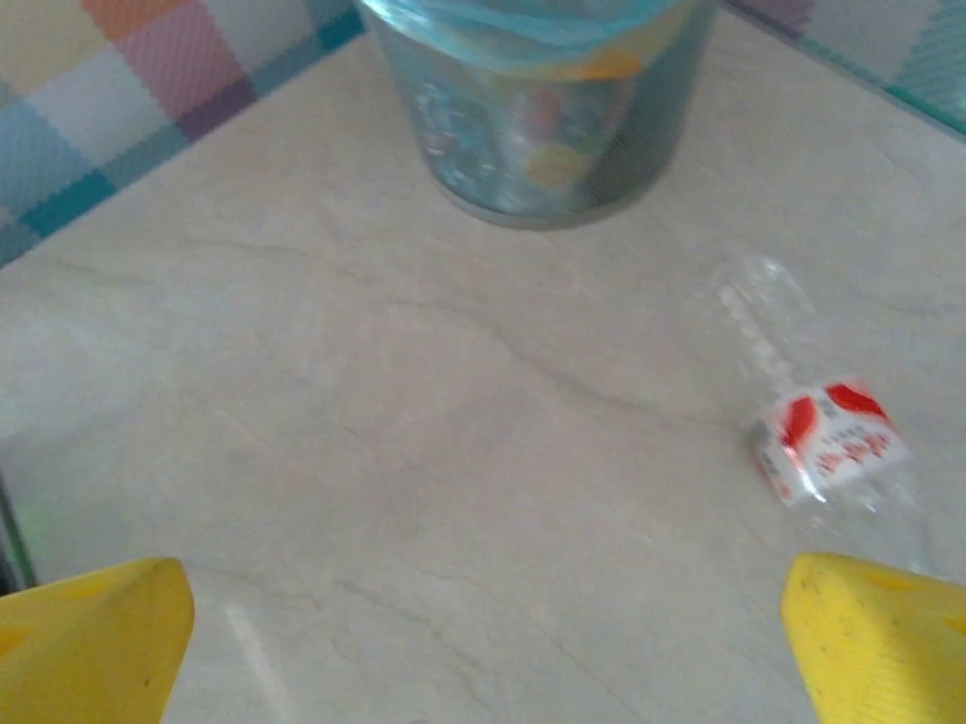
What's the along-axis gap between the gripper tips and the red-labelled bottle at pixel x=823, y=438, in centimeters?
18.4 centimeters

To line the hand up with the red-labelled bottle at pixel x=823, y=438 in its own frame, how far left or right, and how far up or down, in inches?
right by 6.8 inches; down by 3.7 inches

